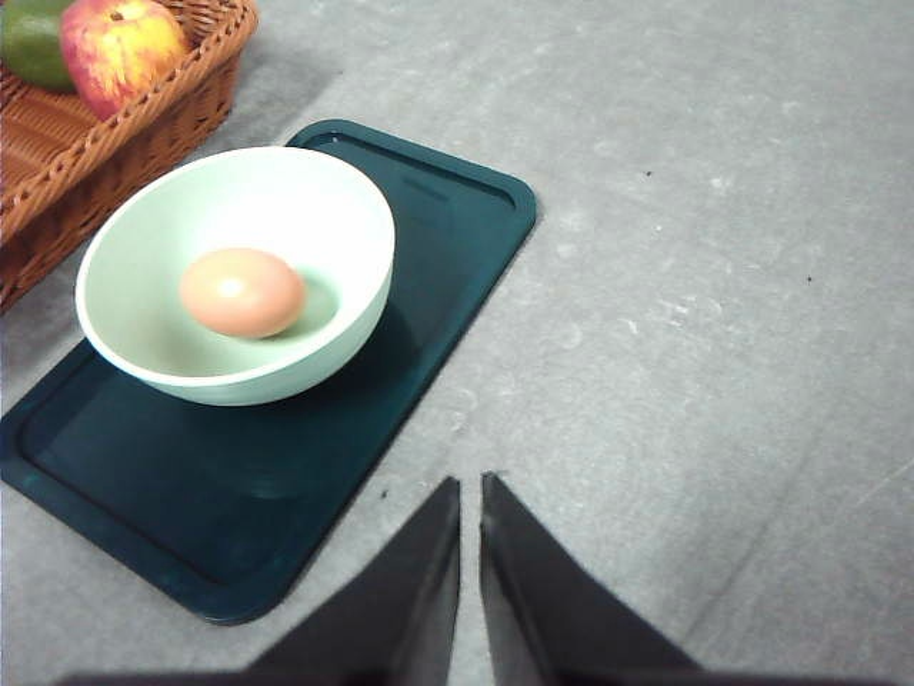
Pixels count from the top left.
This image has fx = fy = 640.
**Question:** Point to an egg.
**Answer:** 240,293

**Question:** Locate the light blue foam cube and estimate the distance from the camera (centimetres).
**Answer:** No light blue foam cube in this image

